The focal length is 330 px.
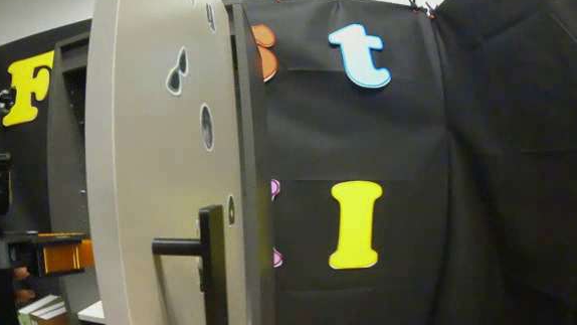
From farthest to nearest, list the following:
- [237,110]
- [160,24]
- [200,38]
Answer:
[237,110] > [200,38] > [160,24]

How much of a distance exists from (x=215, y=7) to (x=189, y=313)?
1.262ft

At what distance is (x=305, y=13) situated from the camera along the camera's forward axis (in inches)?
39.61

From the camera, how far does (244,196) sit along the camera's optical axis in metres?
0.431

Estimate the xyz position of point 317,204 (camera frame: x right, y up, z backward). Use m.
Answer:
(0.085, -0.136, -0.926)

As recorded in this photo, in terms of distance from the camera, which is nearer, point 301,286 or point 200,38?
point 200,38

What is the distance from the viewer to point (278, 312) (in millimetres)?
886

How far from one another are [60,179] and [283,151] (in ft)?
1.972

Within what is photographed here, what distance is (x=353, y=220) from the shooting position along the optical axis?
936 millimetres

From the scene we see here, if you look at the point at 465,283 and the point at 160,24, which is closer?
the point at 160,24

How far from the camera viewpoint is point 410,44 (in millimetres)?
1012

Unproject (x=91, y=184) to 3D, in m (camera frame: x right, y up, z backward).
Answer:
(-0.072, -0.008, -0.103)

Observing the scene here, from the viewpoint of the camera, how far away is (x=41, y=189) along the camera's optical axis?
0.834 metres

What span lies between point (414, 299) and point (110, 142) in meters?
1.094

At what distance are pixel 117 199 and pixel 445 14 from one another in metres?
1.206

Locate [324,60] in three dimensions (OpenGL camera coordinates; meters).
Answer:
(0.124, 0.362, -0.973)

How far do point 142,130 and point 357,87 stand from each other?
0.921 m

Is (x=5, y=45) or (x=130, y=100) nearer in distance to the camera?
(x=130, y=100)

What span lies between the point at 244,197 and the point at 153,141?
29.4 centimetres

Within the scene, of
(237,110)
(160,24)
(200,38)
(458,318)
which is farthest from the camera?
(458,318)

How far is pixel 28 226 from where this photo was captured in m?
0.811

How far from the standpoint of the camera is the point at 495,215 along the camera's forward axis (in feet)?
2.476

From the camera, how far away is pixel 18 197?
0.817 metres
